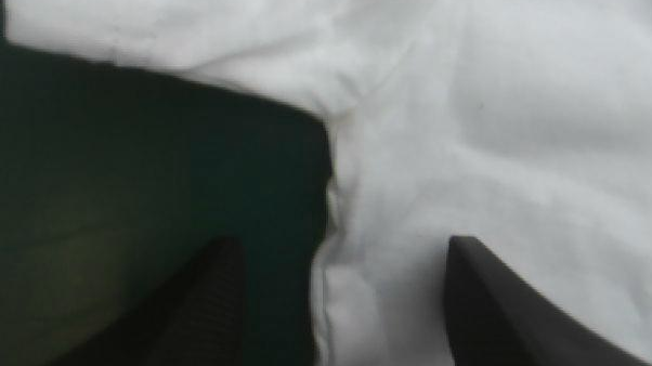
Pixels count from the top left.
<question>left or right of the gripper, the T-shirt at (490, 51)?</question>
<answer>right</answer>
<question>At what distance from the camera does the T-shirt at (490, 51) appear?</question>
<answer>12.5cm</answer>
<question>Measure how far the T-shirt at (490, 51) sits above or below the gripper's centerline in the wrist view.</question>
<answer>up 4.5cm</answer>
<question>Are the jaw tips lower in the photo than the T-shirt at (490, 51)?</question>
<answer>yes</answer>
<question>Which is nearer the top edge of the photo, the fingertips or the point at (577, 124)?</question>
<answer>the point at (577, 124)</answer>
